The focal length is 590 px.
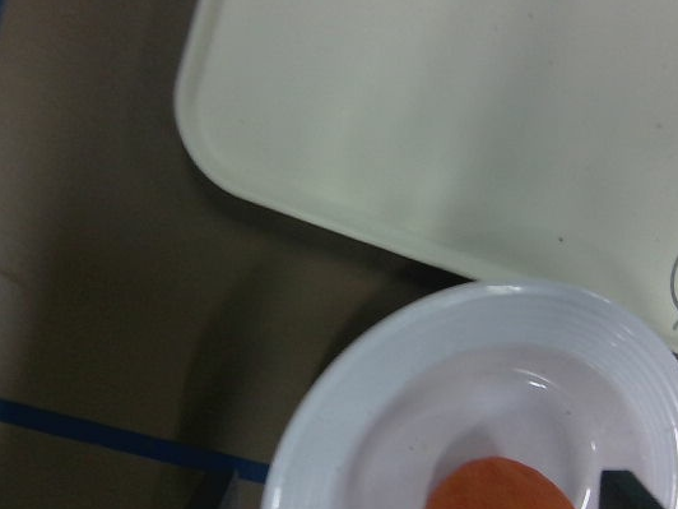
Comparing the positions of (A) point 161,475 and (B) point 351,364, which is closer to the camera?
(B) point 351,364

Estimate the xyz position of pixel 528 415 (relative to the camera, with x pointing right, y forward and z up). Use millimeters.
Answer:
(94, 286, -79)

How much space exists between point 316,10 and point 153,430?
19.2cm

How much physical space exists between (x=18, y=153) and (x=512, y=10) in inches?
8.39

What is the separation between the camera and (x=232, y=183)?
0.246 meters

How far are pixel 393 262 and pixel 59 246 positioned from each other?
0.459 feet

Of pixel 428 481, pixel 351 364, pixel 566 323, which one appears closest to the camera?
pixel 351 364

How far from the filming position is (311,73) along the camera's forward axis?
248 mm

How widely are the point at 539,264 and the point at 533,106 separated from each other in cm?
7.4

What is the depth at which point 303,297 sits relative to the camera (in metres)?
0.265

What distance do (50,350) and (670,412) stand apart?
0.920 ft

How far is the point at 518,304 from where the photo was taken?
0.814 ft

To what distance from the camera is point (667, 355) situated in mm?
265

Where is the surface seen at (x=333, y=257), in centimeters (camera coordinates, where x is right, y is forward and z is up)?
(-0.2, 26.5, -0.1)

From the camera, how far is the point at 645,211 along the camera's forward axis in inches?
11.31

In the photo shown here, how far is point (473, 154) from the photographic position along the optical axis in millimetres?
267

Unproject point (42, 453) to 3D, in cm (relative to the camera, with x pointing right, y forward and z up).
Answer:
(-12.6, 25.5, -8.5)

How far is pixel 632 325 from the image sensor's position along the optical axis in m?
0.260

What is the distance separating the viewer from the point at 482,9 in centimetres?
25.7

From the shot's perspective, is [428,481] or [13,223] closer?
[13,223]

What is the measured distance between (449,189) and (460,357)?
76mm

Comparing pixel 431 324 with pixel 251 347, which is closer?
pixel 431 324

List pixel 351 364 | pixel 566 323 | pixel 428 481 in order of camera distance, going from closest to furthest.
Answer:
pixel 351 364
pixel 566 323
pixel 428 481
